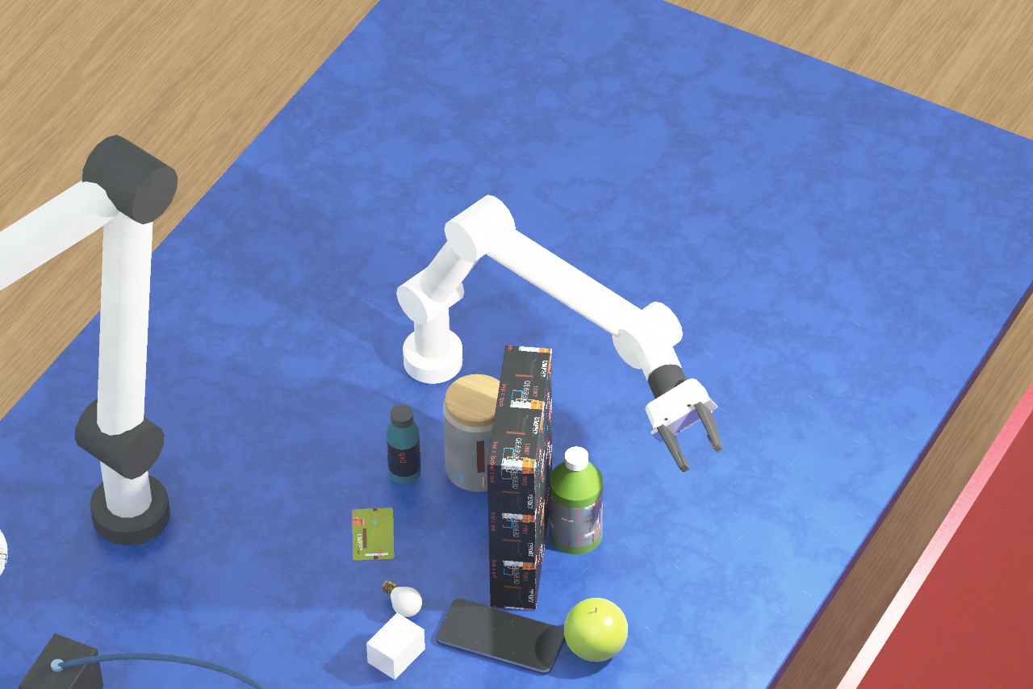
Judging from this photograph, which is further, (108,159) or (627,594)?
(627,594)

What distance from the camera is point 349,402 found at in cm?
455.9

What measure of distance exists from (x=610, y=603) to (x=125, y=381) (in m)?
0.672

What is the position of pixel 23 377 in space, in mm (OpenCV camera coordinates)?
(-818, 56, 5555)

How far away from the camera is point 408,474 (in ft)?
14.592

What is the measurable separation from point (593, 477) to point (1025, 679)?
37.56 inches

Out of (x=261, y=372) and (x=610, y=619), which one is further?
(x=261, y=372)

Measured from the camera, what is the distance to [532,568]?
425.2 cm

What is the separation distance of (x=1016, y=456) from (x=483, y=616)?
711mm

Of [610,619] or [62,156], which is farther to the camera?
[62,156]

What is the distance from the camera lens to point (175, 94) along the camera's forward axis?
6.007 metres

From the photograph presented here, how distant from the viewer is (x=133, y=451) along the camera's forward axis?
426.8cm

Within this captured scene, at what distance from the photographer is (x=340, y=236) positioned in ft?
15.645

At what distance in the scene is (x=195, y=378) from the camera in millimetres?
4590

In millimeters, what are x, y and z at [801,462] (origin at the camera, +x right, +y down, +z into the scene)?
(381, 158, 4480)

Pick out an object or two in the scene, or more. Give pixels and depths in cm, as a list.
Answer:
- phone [501, 636]: 427.9 cm
- box [395, 645]: 422.7 cm

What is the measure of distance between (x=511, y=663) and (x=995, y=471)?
25.85 inches

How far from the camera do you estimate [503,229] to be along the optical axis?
4288 mm
